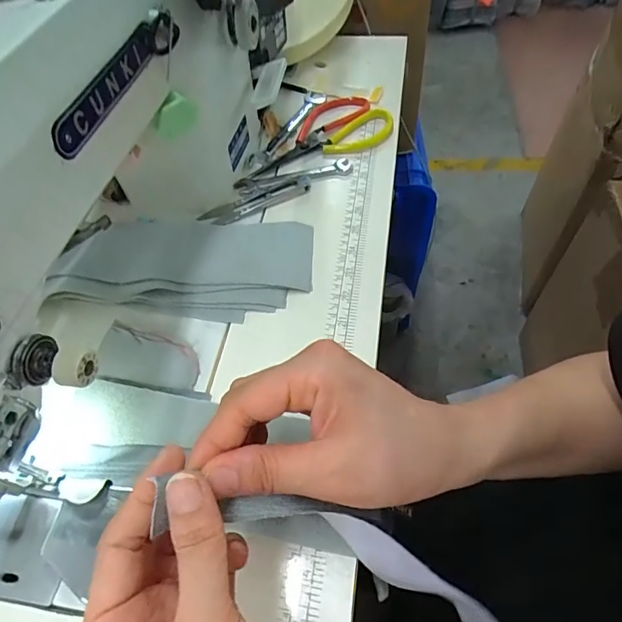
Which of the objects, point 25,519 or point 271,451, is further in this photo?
point 25,519

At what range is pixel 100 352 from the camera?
0.35 meters

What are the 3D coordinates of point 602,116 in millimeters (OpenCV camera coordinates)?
(508, -339, 781)

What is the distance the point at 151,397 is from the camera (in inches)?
12.72

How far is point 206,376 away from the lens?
1.122 feet

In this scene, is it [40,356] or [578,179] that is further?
[578,179]

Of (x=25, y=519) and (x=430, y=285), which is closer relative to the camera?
(x=25, y=519)

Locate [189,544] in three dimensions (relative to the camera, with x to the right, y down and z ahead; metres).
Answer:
(-0.048, 0.092, 0.176)

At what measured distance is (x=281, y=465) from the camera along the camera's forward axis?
0.20 m

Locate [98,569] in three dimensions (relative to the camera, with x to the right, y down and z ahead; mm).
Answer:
(-87, 106, 183)

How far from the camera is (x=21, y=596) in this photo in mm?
267

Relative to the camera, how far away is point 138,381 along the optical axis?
0.34 m

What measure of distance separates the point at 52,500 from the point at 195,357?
13.0 centimetres

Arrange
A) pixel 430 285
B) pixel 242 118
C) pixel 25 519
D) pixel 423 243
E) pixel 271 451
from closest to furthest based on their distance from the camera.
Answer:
pixel 271 451 < pixel 25 519 < pixel 242 118 < pixel 423 243 < pixel 430 285

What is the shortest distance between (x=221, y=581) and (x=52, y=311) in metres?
0.30

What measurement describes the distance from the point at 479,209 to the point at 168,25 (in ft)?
4.24

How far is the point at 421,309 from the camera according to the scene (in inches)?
46.36

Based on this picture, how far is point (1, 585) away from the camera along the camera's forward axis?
270mm

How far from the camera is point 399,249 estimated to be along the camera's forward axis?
910mm

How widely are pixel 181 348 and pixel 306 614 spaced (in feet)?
0.66

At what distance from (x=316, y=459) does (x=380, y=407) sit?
0.04m

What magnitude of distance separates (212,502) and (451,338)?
107.0cm

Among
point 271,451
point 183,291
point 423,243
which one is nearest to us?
point 271,451
